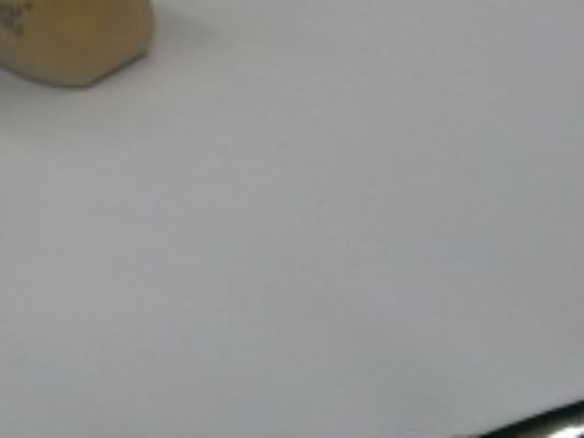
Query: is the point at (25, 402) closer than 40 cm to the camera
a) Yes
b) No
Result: a
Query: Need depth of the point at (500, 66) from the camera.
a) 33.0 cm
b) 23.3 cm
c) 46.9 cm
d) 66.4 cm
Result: a
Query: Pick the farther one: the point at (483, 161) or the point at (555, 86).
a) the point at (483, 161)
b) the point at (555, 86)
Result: b
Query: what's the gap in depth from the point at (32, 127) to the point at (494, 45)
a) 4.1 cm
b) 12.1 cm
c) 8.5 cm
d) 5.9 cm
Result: d
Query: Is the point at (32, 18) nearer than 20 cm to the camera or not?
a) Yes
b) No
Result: b
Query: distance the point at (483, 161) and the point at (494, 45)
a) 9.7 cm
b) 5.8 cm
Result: a
